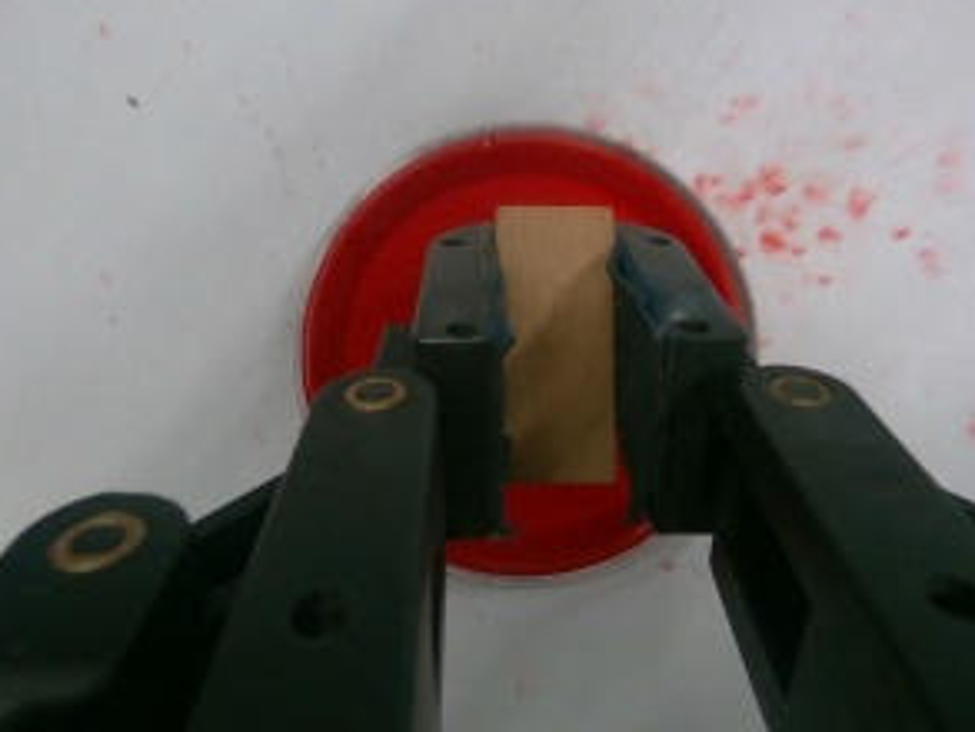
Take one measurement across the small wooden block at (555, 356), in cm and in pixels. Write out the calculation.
Physical size ≈ 3.9 cm
Edge pixels: (555, 207), (555, 480)
Size in pixels = 480 − 207 = 273 px
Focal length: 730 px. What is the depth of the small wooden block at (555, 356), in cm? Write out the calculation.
Distance from the camera = focal length × physical size ÷ size in pixels = 730 × 3.9 ÷ 273 = 10.4 cm
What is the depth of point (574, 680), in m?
0.134
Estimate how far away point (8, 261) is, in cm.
14.9
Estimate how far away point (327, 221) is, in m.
0.143
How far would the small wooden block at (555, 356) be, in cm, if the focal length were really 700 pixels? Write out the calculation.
Distance from the camera = focal length × physical size ÷ size in pixels = 700 × 3.9 ÷ 273 = 10.0 cm
